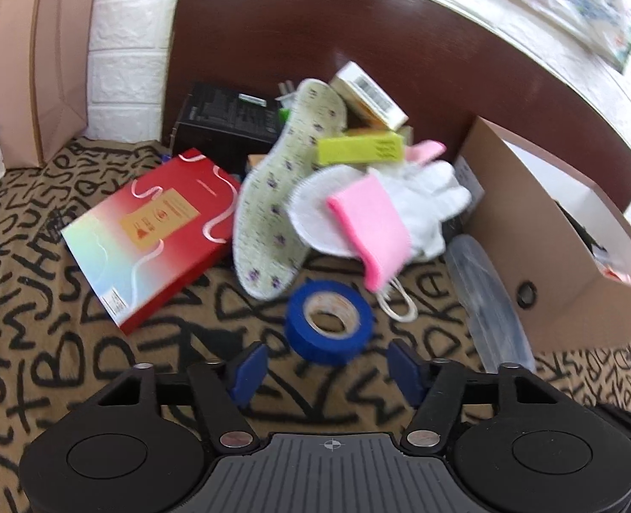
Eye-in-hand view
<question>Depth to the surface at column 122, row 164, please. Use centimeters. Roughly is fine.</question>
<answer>Approximately 29 cm.</answer>
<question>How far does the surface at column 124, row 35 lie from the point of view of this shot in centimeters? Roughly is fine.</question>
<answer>Approximately 26 cm.</answer>
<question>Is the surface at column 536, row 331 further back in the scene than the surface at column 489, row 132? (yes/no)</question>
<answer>No.</answer>
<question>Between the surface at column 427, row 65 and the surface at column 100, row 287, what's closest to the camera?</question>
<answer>The surface at column 100, row 287.</answer>
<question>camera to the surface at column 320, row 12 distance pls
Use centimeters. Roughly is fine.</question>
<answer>Approximately 27 cm.</answer>
